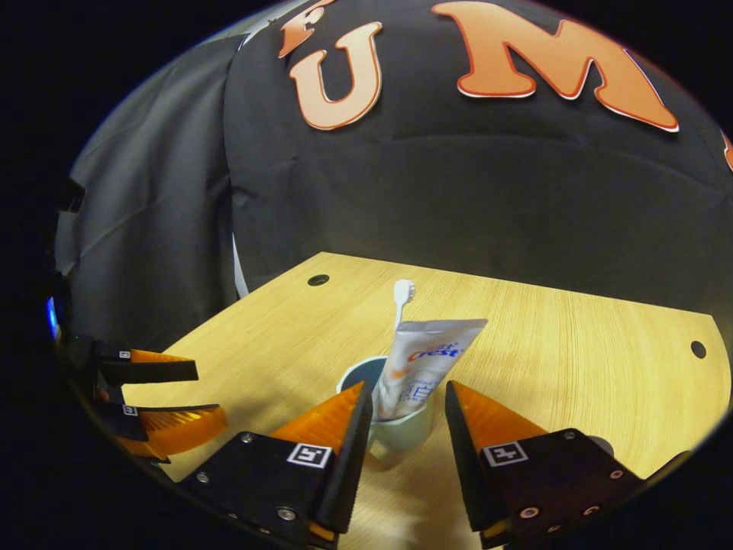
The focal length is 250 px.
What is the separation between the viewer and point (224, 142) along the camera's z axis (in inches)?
19.73

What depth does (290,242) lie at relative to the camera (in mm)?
631

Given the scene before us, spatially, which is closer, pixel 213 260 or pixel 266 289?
pixel 266 289

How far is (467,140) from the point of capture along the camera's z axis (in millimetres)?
279

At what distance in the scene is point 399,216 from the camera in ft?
1.45

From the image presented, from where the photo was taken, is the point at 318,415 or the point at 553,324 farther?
the point at 553,324

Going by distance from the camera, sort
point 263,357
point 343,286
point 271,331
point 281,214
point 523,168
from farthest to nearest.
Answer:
point 281,214 > point 343,286 > point 271,331 > point 263,357 > point 523,168

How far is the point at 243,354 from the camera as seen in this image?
343 millimetres

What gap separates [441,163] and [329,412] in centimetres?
37.8

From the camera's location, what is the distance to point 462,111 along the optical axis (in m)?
0.25

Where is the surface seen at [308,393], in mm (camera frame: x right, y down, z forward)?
(-77, 163, 265)

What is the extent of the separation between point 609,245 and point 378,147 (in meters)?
0.42

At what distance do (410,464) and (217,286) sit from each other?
0.74 meters

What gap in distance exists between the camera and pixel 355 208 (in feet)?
1.61

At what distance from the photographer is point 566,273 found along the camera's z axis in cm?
30.2

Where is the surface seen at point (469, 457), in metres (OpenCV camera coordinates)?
(0.036, 0.081, 0.063)

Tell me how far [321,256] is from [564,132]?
58.6 cm

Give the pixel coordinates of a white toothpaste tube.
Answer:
(421, 367)
